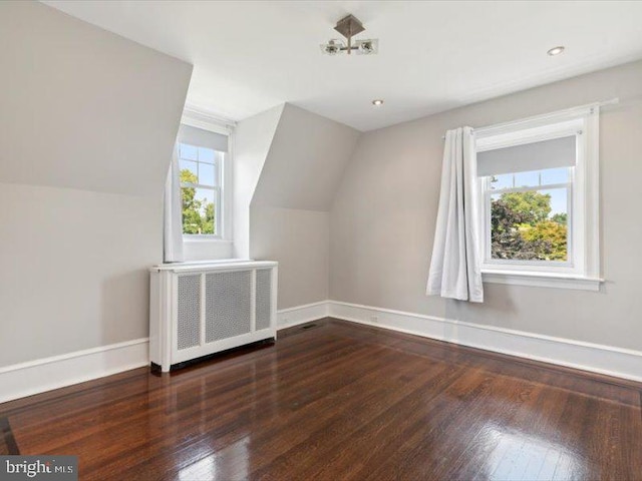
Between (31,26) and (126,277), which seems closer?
(31,26)

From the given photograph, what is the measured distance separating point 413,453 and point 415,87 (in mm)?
2922

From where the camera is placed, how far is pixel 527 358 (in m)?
3.08

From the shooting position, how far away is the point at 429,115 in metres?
3.74

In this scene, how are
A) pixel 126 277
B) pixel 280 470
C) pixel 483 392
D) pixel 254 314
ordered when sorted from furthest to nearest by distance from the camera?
pixel 254 314 > pixel 126 277 > pixel 483 392 > pixel 280 470

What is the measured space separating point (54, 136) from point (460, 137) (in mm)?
3498

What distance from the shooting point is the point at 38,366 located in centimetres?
240

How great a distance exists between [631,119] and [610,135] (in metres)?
0.16

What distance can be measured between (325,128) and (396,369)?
2.76 meters

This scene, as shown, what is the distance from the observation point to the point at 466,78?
114 inches

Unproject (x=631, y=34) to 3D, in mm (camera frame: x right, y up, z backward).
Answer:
(2147, 1426, -2268)

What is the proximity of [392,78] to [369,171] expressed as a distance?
1536mm

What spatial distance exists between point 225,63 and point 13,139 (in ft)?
5.10

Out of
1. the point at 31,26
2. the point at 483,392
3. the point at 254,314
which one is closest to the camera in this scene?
the point at 31,26

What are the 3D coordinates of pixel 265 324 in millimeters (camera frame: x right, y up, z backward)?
(-606, -911, -3566)

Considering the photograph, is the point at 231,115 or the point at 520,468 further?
the point at 231,115

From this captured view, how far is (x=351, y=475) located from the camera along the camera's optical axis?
5.15 ft

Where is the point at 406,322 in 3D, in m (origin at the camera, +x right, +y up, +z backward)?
(1.03, -0.99, -3.95)

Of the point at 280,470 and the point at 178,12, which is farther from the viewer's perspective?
the point at 178,12

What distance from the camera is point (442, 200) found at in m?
3.49

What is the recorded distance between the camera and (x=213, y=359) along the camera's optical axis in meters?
3.09

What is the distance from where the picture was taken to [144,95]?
8.40 ft

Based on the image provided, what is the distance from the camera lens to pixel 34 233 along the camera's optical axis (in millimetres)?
2400
